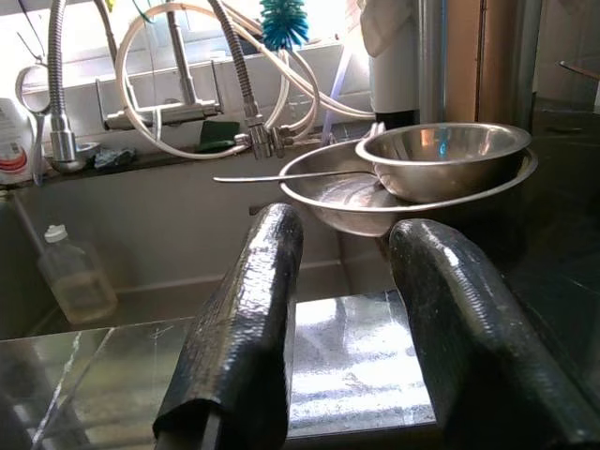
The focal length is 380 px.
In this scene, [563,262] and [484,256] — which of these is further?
[563,262]

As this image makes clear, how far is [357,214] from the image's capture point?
233 millimetres

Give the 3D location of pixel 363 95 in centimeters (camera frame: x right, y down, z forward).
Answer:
(10.0, -19.9, 59.3)

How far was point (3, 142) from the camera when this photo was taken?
584 millimetres

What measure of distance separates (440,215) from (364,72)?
43.0cm

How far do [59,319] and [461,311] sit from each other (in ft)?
2.423

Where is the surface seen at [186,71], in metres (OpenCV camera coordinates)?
(-0.172, -0.226, 0.565)

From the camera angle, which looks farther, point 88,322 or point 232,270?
point 88,322

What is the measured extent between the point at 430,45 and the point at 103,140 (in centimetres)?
52.8

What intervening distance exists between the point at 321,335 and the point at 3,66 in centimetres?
71.8

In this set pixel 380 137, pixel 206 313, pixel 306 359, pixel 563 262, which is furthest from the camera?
pixel 380 137

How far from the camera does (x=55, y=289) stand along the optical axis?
603 mm

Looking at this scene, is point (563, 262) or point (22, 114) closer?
point (563, 262)

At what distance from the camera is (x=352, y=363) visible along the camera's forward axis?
0.155 m

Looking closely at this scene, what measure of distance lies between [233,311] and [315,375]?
0.344 ft

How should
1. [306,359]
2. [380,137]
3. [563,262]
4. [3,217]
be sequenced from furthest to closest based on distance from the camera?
[3,217] > [380,137] > [563,262] > [306,359]

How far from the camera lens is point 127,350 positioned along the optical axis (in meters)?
0.185

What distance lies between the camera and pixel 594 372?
0.133 meters

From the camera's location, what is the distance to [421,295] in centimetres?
7.8

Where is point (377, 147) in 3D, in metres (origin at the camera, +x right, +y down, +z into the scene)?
(0.067, -0.064, 0.325)

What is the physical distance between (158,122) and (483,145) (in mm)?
445

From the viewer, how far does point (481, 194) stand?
212 millimetres

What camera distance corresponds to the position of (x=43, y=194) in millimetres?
616
